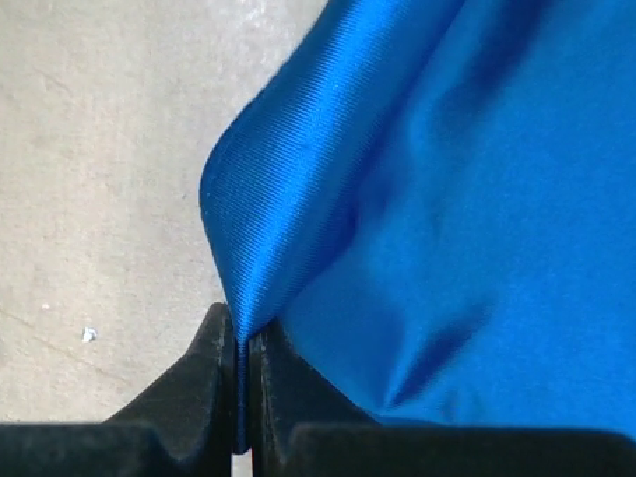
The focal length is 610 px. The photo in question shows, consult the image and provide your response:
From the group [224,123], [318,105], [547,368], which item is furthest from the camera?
[224,123]

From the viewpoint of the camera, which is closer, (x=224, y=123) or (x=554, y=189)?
(x=554, y=189)

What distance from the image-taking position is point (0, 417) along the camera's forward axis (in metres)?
0.215

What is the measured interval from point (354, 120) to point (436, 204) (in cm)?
5.9

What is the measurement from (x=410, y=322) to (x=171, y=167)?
0.095 metres

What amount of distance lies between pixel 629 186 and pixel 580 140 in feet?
0.057

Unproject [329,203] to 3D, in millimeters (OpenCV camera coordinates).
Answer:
(2, -7, 128)

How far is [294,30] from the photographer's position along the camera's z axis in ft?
0.649

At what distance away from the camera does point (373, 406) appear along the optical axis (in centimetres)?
17.3

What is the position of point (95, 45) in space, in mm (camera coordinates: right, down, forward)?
(-82, -71, 217)

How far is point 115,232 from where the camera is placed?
0.685 feet

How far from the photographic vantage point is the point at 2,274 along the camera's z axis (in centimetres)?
22.0

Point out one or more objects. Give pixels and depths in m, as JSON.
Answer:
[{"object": "napkin", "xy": [540, 146], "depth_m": 0.173}]

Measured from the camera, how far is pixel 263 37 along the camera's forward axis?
7.88 inches

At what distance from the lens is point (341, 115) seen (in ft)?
0.407

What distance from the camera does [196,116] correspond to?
20.4cm

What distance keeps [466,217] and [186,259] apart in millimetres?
90

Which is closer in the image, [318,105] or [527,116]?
[318,105]
